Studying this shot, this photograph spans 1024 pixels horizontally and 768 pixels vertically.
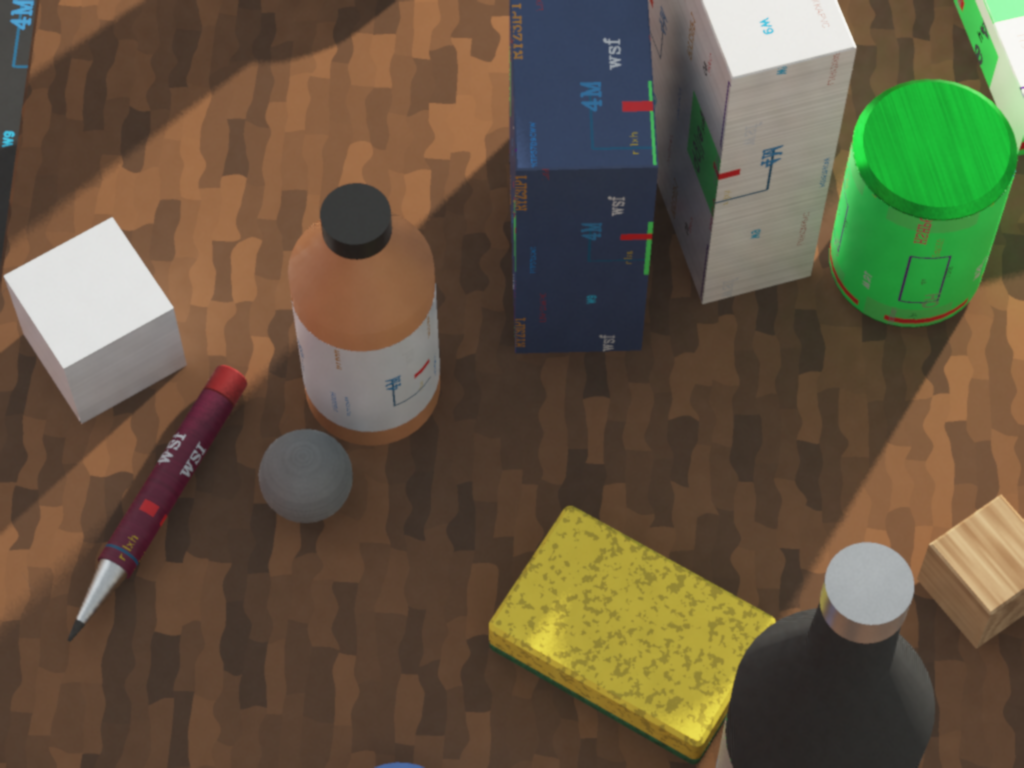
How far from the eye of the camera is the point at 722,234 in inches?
49.17

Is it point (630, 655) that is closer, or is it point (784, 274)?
point (630, 655)

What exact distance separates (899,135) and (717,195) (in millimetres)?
87

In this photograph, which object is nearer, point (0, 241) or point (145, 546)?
point (145, 546)

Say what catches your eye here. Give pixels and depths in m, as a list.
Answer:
- sponge (627,633): 1.201 m
- cube (96,319): 1.238 m

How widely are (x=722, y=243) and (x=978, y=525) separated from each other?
17.5cm

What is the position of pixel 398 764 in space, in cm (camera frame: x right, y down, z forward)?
(-4.9, 16.5, 118.2)

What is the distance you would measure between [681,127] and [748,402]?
13.5 cm

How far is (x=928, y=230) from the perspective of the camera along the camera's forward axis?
1214mm

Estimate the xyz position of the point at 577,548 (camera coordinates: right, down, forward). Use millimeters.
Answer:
(29, 74, 1220)

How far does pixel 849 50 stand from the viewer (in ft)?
3.733

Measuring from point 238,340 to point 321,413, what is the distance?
64mm

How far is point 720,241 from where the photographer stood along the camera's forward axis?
125.4 cm

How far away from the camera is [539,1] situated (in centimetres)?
118.2

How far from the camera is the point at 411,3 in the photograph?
4.544ft

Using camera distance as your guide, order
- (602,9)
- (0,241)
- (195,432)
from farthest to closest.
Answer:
(0,241), (195,432), (602,9)

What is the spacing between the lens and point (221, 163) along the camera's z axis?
52.83 inches

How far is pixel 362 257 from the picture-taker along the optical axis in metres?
1.148
